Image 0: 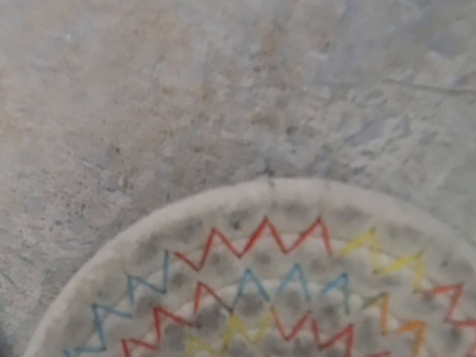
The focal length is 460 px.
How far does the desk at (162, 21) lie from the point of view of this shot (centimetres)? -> about 8.8 cm
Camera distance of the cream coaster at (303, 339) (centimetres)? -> about 9.1 cm
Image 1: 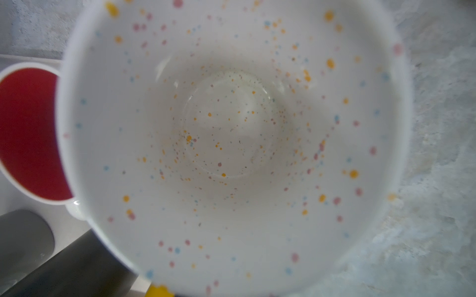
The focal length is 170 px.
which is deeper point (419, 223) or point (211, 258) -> point (419, 223)
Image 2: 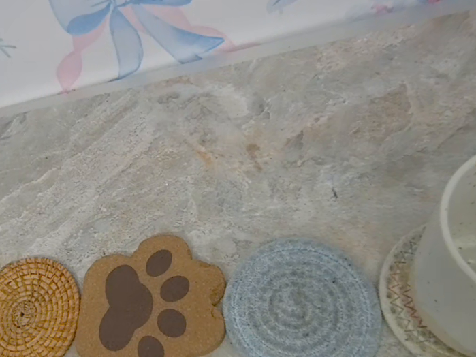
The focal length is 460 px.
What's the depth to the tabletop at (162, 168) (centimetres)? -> about 42.7 cm
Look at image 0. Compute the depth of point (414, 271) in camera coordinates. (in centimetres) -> about 9.2 cm
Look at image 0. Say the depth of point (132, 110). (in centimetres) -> about 8.8 cm
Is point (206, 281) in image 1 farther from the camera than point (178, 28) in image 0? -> no
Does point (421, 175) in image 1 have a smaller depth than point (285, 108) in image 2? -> yes
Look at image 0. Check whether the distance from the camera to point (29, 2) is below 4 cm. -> no
